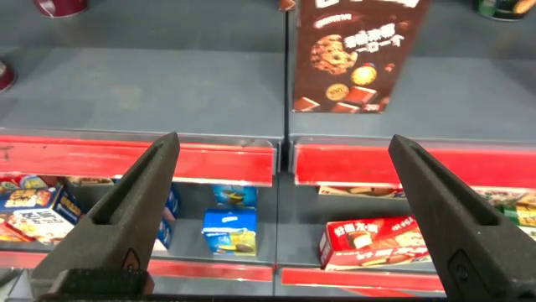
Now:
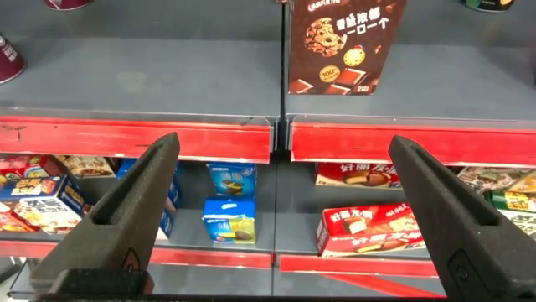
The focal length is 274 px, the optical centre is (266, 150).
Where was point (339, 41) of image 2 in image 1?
[349, 59]
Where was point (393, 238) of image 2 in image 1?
[399, 253]
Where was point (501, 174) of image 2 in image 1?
hidden
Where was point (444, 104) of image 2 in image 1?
[459, 124]
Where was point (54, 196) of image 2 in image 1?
[50, 208]
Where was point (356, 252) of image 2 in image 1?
[360, 266]
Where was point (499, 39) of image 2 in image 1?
[516, 51]
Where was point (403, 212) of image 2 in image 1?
[409, 226]
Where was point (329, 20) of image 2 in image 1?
[338, 37]
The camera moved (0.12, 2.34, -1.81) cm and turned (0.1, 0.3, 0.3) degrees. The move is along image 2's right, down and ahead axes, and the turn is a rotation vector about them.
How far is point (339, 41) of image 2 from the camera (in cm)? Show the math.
In image 1: (349, 59)
Lens distortion: small
Corrected for the turn = (349, 59) rotated by (-0.1, -0.3, -0.3) degrees = (347, 59)
Disparity in y = 59 - 41 = 18 px
Pixels from centre = 59 - 150 = -91 px
Depth = (focal length · move down - pixels from centre · move ahead) / disparity = (274 · 2.34 - (-91) · (-1.81)) / 18 = (641.16 - 164.71) / 18 = 476.45 / 18 = 26.5 cm
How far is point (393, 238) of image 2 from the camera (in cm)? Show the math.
In image 1: (399, 253)
Lens distortion: small
Corrected for the turn = (399, 253) rotated by (-0.1, -0.3, -0.3) degrees = (398, 253)
Disparity in y = 253 - 238 = 15 px
Pixels from centre = 253 - 150 = 103 px
Depth = (focal length · move down - pixels from centre · move ahead) / disparity = (274 · 2.34 - 103 · (-1.81)) / 15 = (641.16 - (-186.43)) / 15 = 827.59 / 15 = 55.2 cm
